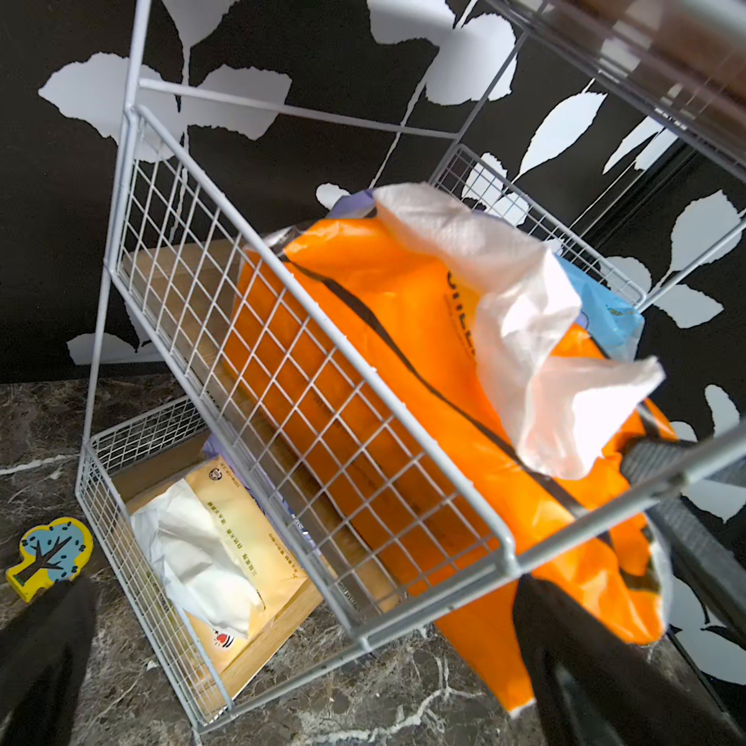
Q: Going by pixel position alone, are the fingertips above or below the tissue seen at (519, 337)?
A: below
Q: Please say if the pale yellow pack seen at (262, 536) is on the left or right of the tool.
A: left
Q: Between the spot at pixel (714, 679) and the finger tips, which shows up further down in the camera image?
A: the spot at pixel (714, 679)
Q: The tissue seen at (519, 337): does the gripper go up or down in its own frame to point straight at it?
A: up
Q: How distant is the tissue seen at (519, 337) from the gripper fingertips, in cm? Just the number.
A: 8.7
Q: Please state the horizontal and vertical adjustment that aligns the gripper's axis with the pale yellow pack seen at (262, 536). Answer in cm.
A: left: 4.0, down: 18.2
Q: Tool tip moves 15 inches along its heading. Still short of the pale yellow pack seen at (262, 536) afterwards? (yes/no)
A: no
